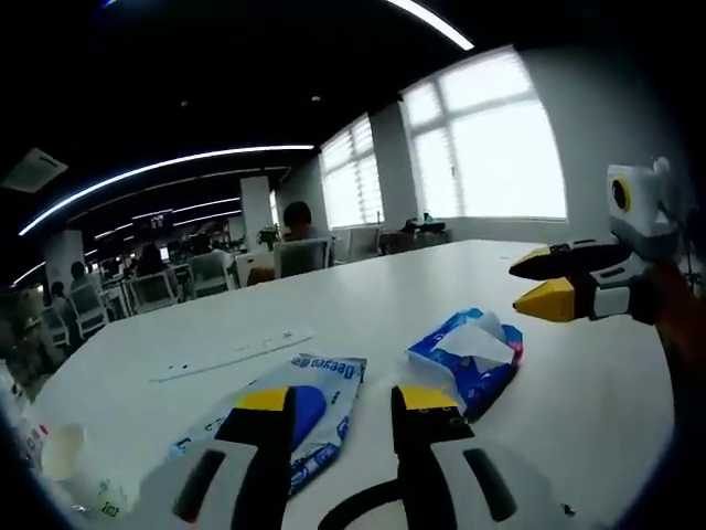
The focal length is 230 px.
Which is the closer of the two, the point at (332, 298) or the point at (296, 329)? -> the point at (296, 329)
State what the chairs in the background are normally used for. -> Sitting on.
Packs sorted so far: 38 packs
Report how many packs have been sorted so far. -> 38 packs
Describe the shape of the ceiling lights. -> The ceiling lights are long, thin strips.
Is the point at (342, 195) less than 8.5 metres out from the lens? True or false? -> true
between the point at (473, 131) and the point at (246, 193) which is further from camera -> the point at (246, 193)
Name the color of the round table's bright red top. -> The tabletop is white, not red.
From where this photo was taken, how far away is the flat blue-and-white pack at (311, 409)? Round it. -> 0.2 metres
